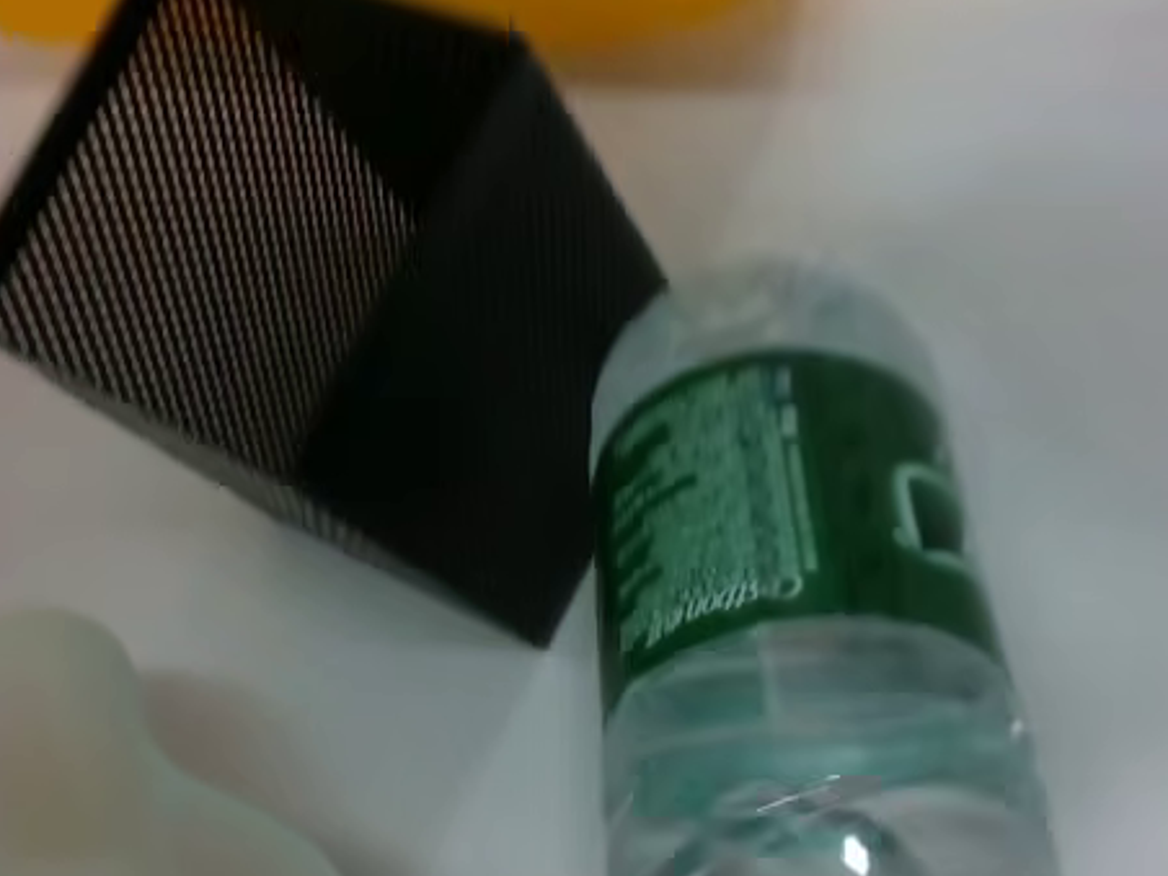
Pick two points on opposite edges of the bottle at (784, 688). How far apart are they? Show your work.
True size ≈ 5.3 cm
Endpoints: (605, 696), (1008, 678)
Size in pixels = √((1008 − 605)² + (696 − 678)²) = 403 px
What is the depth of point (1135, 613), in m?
0.272
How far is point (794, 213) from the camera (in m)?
0.317
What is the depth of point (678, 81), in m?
0.336
